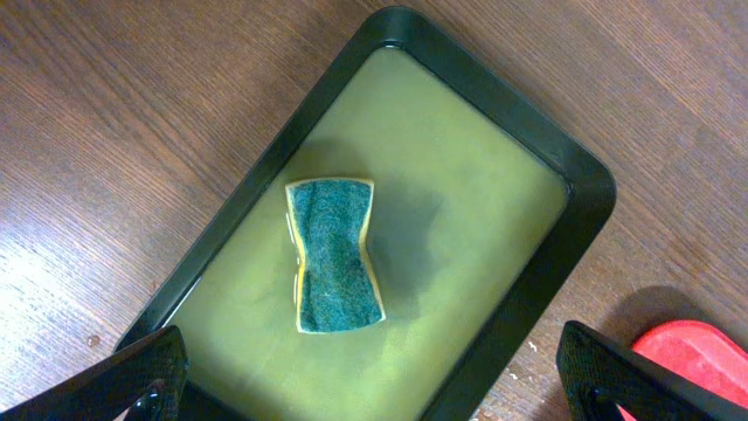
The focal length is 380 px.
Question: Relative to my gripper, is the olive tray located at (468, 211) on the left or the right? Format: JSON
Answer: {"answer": "right"}

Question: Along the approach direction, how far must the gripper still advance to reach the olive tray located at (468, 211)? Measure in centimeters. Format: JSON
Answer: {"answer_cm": 16.4}

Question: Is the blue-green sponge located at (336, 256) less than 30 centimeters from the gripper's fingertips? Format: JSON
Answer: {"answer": true}

